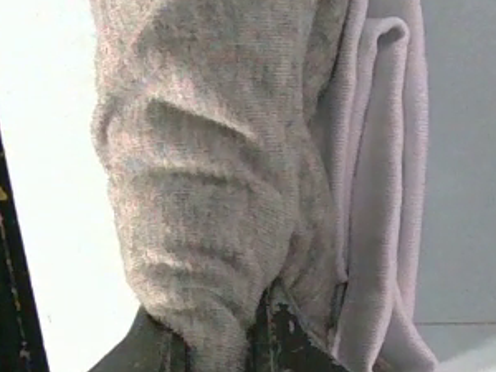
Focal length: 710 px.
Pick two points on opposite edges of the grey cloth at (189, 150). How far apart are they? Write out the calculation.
True span: about 3.9 cm
Edges: (95, 145), (319, 159)
Span in pixels = sqrt((319 - 95)^2 + (159 - 145)^2) = 224 px
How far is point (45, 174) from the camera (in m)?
0.213
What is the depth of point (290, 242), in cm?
12.3
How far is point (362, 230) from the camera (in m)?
0.136
